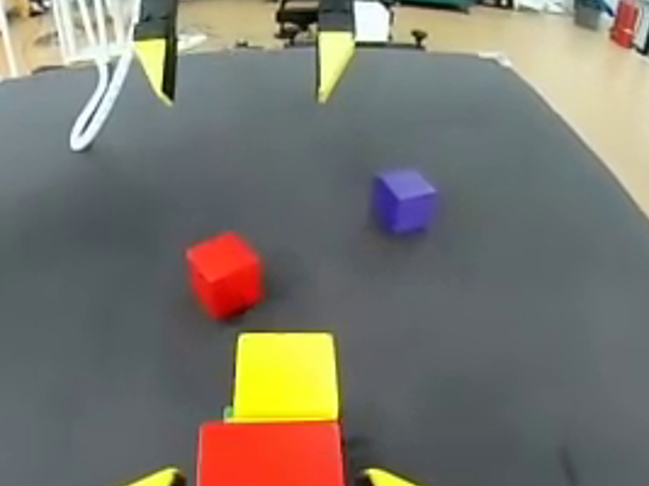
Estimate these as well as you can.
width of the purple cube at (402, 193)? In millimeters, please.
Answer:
About 40 millimeters
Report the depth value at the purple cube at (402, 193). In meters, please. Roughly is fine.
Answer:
About 0.32 meters
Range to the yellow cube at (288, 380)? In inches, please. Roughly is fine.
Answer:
About 6 inches
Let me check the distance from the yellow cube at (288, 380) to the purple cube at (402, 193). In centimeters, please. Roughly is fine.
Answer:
About 20 centimeters
